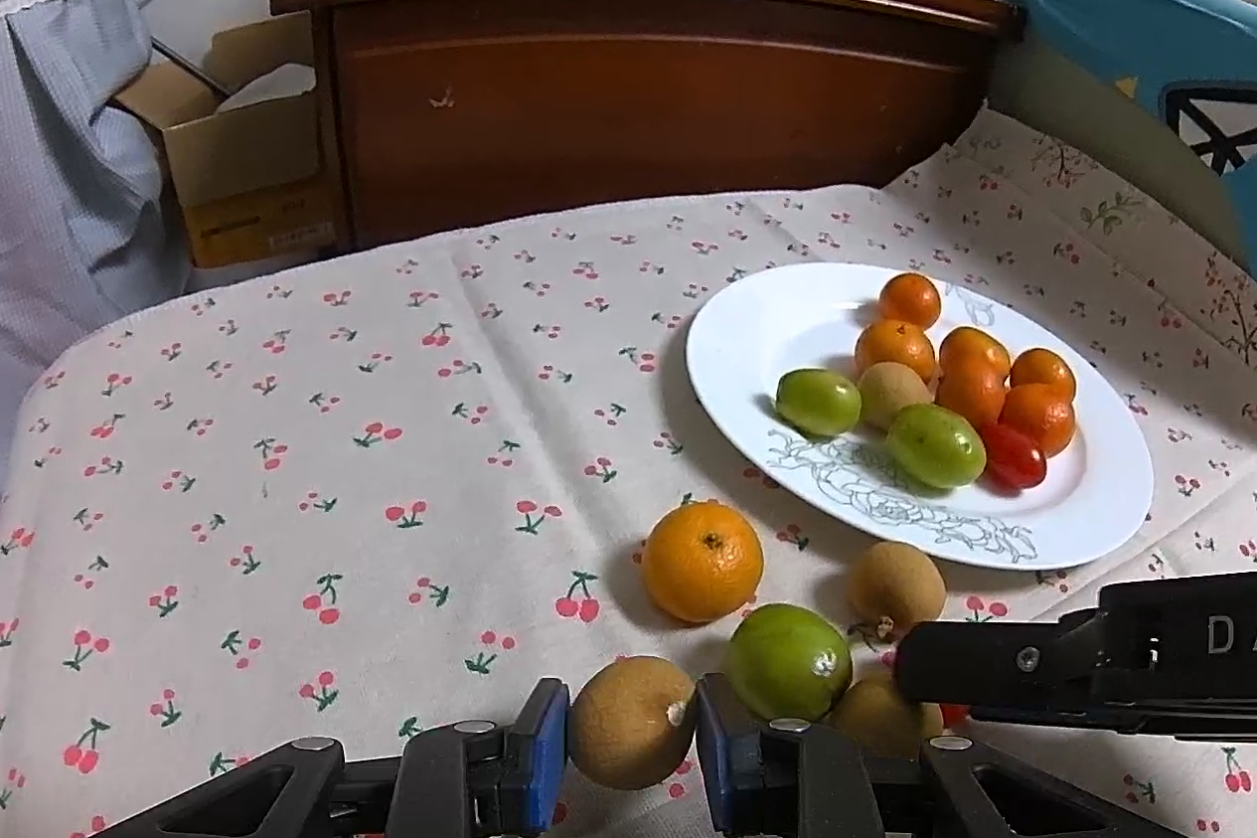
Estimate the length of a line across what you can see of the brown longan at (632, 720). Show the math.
Real span: about 2.7 cm
Opposite edges: (632, 656), (632, 790)
Span in the image = 790 - 656 = 134 px
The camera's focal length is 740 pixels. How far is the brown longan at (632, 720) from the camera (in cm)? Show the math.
Distance from the camera = focal length * real span / span in the image = 740 * 2.7 / 134 = 14.9 cm
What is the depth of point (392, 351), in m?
0.299
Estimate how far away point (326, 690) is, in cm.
18.7
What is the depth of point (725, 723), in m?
0.119
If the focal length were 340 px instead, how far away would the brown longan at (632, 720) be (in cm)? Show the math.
Distance from the camera = focal length * real span / span in the image = 340 * 2.7 / 134 = 6.9 cm
